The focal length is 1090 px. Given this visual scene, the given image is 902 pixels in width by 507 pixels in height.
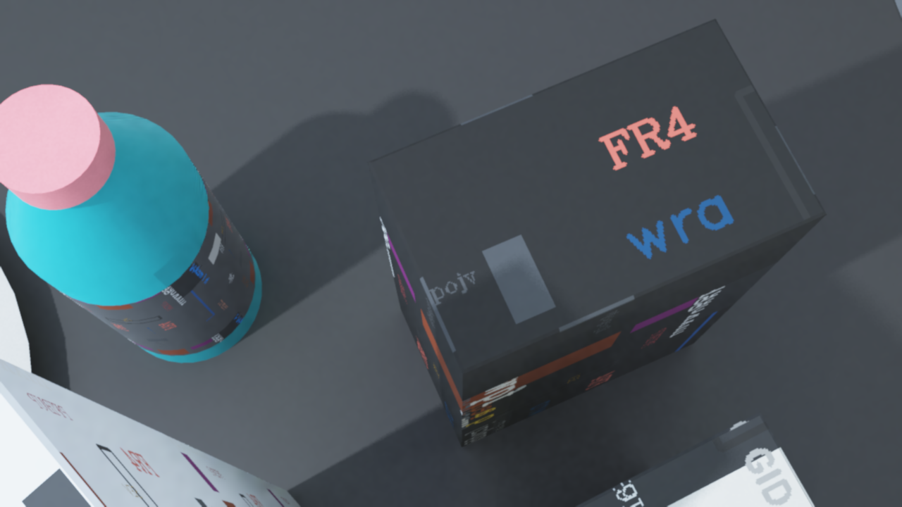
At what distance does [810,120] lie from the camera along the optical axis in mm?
453

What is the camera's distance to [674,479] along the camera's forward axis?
25.9cm

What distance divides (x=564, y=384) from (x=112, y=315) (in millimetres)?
149

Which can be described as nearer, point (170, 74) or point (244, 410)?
point (244, 410)

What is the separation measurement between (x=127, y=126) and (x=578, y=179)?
0.133 meters

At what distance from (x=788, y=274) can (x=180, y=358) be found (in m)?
0.240

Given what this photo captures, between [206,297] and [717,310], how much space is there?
0.557 ft

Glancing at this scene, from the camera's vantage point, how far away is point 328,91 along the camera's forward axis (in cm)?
45.8

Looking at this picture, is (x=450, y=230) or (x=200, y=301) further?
(x=200, y=301)

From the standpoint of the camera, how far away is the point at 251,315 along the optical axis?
424 millimetres

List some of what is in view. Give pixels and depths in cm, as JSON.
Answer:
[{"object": "bottle", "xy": [124, 225], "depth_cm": 30.5}]

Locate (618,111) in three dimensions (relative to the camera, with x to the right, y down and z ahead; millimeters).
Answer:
(43, -36, 279)

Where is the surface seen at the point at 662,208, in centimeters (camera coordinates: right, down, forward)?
(5.3, -1.1, 27.1)

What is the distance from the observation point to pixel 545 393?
36.9cm

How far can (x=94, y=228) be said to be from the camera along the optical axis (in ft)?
0.986

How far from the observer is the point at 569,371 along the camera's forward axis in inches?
13.46

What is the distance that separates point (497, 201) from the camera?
272 mm

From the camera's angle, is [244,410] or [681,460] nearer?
[681,460]
